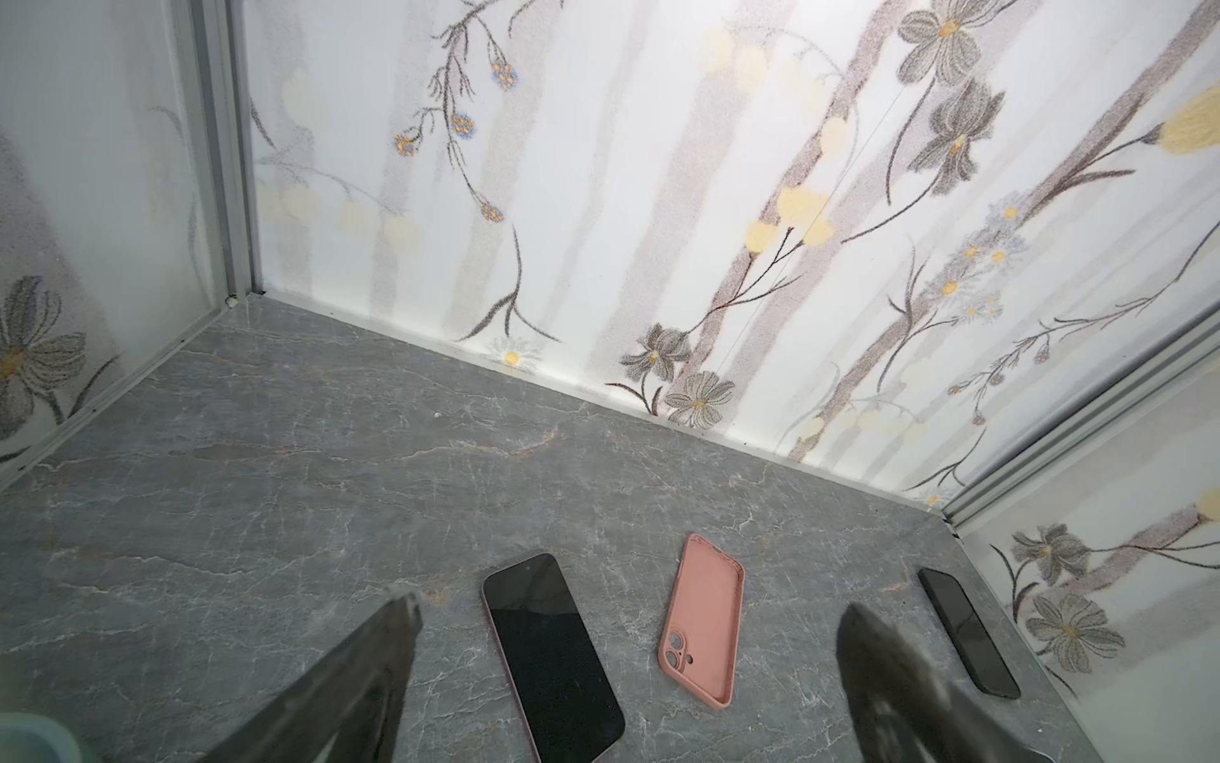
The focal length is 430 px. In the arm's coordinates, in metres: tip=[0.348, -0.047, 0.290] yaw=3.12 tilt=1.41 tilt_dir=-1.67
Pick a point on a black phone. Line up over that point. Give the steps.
Black phone: at (552, 661)
Where the gripper would land: below the picture
Offset right in the picture ≈ 0.068 m
Offset up in the picture ≈ 0.100 m
Picture right, in the arm's axes = (cos(yaw), sin(yaw)) = (cos(3.12), sin(3.12)) = (-1.000, 0.022)
Picture up, in the arm's axes = (-sin(yaw), cos(yaw)) = (-0.022, -1.000)
Move = offset right × picture right + offset up × picture up = 0.068 × (-1.000, 0.022) + 0.100 × (-0.022, -1.000) = (-0.070, -0.099) m
New position = tip + move = (0.348, -0.047) + (-0.070, -0.099) = (0.278, -0.146) m
Length of the move = √((-0.070)² + (-0.099)²) = 0.121 m
Lined up already (within 0.02 m)? 0.121 ≥ 0.02, so no
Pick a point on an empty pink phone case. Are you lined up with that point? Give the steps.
Empty pink phone case: at (703, 620)
Where the gripper would land: below the picture
Offset right in the picture ≈ 0.222 m
Offset up in the picture ≈ 0.159 m
Picture right, in the arm's axes = (cos(yaw), sin(yaw)) = (cos(3.12), sin(3.12)) = (-1.000, 0.022)
Picture up, in the arm's axes = (-sin(yaw), cos(yaw)) = (-0.022, -1.000)
Move = offset right × picture right + offset up × picture up = 0.222 × (-1.000, 0.022) + 0.159 × (-0.022, -1.000) = (-0.225, -0.154) m
New position = tip + move = (0.348, -0.047) + (-0.225, -0.154) = (0.123, -0.201) m
Length of the move = √((-0.225)² + (-0.154)²) = 0.273 m
Lined up (within 0.02 m)? 0.273 ≥ 0.02, so no
